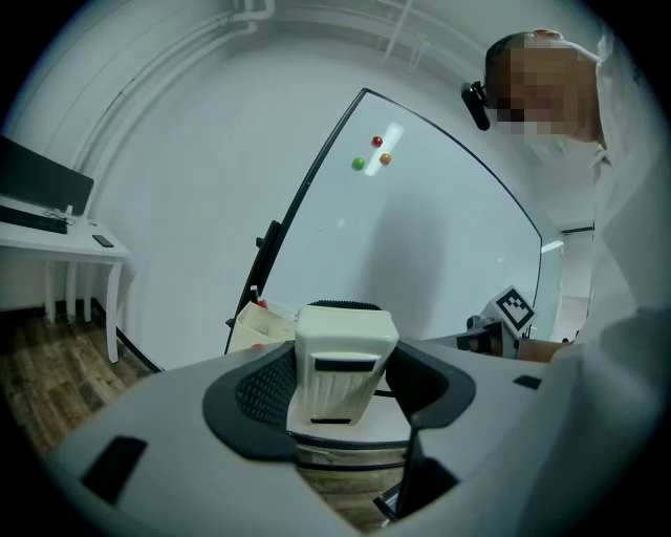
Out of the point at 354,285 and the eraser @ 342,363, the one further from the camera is the point at 354,285.
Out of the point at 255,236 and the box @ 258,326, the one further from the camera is the point at 255,236.
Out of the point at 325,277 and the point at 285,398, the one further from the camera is the point at 325,277.
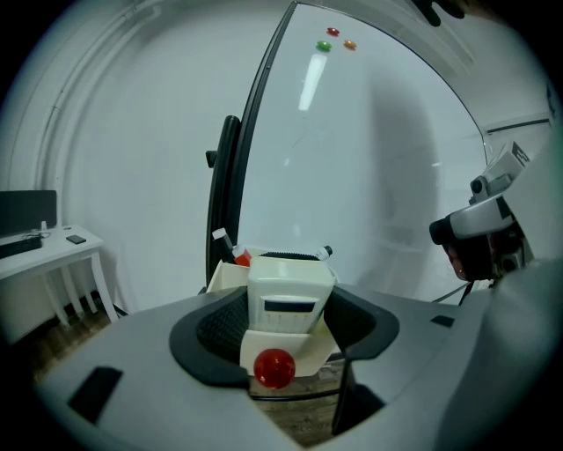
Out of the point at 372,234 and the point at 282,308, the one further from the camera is the point at 372,234.
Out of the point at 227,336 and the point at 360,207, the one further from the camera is the point at 360,207.
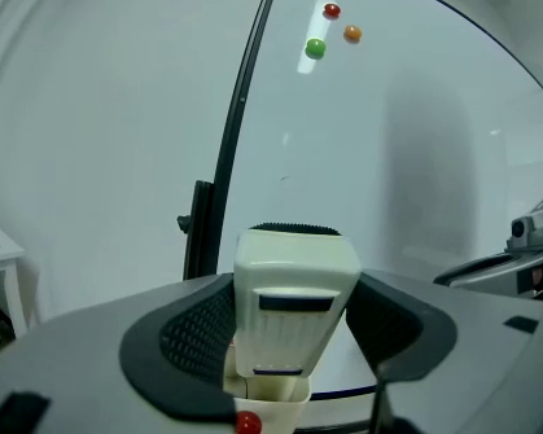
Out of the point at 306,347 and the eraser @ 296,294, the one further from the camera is the point at 306,347.
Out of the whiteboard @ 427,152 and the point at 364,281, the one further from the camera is the whiteboard @ 427,152.
